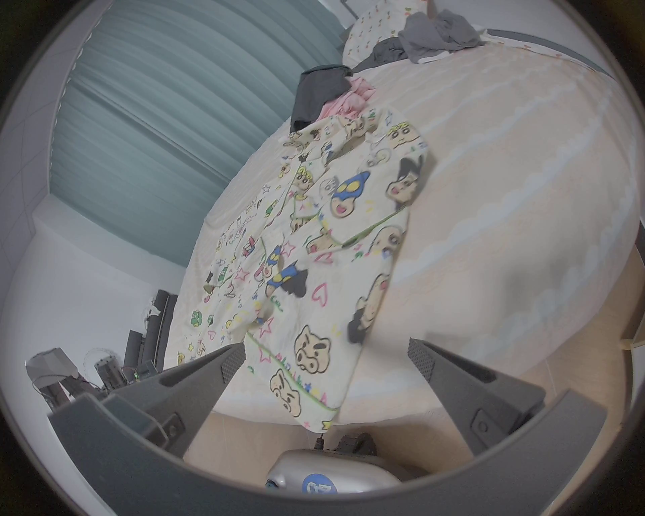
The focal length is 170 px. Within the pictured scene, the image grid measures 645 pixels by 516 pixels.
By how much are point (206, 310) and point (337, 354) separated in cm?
33.9

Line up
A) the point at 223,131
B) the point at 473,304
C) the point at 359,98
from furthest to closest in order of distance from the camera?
the point at 223,131 > the point at 359,98 > the point at 473,304

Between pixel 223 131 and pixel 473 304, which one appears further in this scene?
pixel 223 131

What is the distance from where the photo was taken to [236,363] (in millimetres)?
81

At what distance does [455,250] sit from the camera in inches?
4.13

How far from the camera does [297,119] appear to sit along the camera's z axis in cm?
33.1

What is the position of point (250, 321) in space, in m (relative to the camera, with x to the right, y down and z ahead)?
(-0.092, 0.082, 0.207)

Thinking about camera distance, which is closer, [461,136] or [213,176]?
[461,136]

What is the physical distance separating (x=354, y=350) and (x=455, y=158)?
20.6 centimetres

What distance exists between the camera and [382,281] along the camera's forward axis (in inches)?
5.28

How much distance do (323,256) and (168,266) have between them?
9.401 feet

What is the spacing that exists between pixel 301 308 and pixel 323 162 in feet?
0.797

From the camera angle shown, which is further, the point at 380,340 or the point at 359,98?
the point at 359,98

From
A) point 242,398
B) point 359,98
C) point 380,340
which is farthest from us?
point 359,98

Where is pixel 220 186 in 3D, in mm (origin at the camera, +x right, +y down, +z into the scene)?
(-1020, -717, 1521)

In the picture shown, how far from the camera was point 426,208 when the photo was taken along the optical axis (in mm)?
137

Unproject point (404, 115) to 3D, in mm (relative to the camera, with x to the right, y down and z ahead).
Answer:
(133, -229, 213)

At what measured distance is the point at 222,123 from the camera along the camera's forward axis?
3.628 feet

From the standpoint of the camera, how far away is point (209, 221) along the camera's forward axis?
1061mm

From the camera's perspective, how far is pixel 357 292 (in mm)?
141

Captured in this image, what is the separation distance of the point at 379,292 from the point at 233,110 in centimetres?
171.6

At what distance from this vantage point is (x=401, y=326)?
0.115m

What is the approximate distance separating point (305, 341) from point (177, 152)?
6.328 ft
